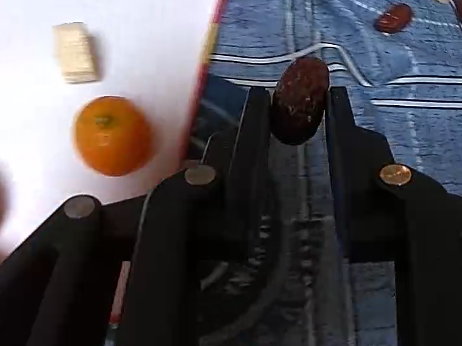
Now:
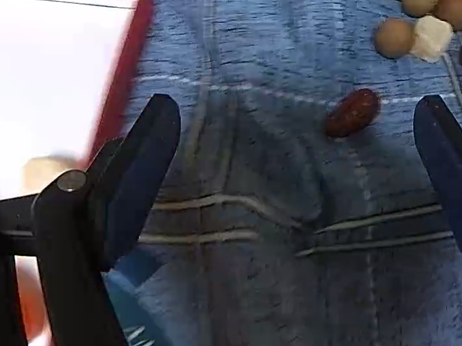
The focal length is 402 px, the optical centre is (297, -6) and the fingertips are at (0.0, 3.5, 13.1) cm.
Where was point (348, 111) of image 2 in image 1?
[393, 16]
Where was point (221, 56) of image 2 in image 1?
out of view
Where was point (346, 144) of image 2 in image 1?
[391, 37]
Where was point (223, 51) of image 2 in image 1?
out of view
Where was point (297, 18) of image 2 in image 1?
out of view
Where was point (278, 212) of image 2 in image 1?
[356, 65]
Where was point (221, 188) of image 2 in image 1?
[311, 48]
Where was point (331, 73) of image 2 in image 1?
out of view
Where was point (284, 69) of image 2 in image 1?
out of view
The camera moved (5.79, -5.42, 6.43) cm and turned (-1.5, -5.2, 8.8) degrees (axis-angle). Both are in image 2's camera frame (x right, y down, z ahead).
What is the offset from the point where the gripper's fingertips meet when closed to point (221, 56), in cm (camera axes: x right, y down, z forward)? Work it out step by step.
In image 1: out of view, so can't triangulate
Estimated depth ~ 17.7 cm
Right of the camera = (x - centre x) * depth / focal length = (221 - 297) * 17.7 / 402 = -3.3 cm
Down from the camera = (y - centre y) * depth / focal length = (56 - (-6)) * 17.7 / 402 = 2.7 cm
Offset = (right, down, depth) - fingertips = (-3.3, 2.7, 17.7) - (0.0, 3.5, 13.1) = (-3.3, -0.8, 4.6) cm
Is that point where the fingertips would close? no
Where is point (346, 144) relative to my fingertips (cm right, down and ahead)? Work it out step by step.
In image 1: (391, 37)
Lens distortion: small
Corrected for the turn = (391, 37) rotated by (1.5, 5.2, -8.8) degrees = (435, 9)
Shift in y = 9 - 144 = -135 px
Pixels from centre = 9 - (-6) = 15 px
Depth = (focal length * move down - pixels from centre * move ahead) / shift = (402 * (-5.42) - 15 * 6.43) / (-135) = (-2178.84 - 96.45) / (-135) = -2275.29 / (-135) = 16.9 cm
Right of the camera ~ 2.2 cm
Down from the camera ~ 6.7 cm
Offset = (right, down, depth) - fingertips = (2.2, 6.7, 16.9) - (0.0, 3.5, 13.1) = (2.2, 3.2, 3.8) cm
Is that point where the fingertips would close? no
